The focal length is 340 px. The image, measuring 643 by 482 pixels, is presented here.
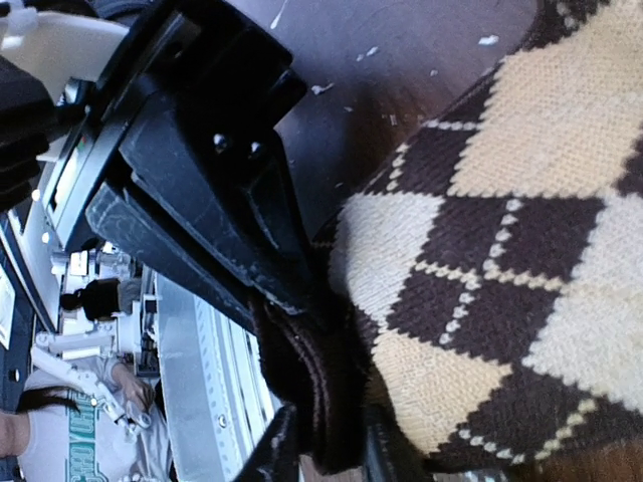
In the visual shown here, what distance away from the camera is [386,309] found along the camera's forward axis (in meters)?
0.081

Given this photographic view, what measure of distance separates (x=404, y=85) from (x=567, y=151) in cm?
6.1

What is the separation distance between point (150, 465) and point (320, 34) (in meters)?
1.018

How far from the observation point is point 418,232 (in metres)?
0.077

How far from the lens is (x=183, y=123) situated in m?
0.076

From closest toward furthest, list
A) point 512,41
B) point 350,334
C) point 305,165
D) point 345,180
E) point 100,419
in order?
point 512,41 < point 350,334 < point 345,180 < point 305,165 < point 100,419

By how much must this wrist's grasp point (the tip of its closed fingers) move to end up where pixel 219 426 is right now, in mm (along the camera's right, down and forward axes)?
(-85, 91, 137)

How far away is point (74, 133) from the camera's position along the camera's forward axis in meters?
0.089

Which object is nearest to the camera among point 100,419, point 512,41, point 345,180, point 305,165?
point 512,41

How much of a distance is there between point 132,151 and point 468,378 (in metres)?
0.097

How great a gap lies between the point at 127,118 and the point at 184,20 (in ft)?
0.103

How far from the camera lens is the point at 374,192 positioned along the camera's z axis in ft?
0.299

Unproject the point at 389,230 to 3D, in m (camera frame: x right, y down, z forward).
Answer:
(0.016, -0.002, 0.084)

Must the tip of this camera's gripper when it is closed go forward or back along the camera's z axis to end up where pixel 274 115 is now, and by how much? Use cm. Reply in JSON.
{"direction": "forward", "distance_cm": 3.3}

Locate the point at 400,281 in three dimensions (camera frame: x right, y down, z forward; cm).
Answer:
(1.7, 1.0, 7.9)

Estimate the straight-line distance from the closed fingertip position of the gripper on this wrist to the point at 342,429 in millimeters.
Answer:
15

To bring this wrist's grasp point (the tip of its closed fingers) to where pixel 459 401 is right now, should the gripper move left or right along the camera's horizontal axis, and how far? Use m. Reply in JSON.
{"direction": "right", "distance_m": 0.026}

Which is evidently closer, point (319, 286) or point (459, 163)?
point (459, 163)

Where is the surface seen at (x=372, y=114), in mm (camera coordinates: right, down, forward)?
(16, -42, 110)

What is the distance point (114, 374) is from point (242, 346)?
0.822 m

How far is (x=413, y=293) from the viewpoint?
7.5cm

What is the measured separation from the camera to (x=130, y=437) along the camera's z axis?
70.9cm

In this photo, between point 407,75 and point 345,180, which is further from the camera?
point 345,180

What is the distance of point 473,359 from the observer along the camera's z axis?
6.1 cm

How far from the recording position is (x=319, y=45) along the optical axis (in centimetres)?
14.5

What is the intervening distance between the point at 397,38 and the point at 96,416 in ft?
3.408

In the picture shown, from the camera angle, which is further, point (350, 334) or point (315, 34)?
point (315, 34)
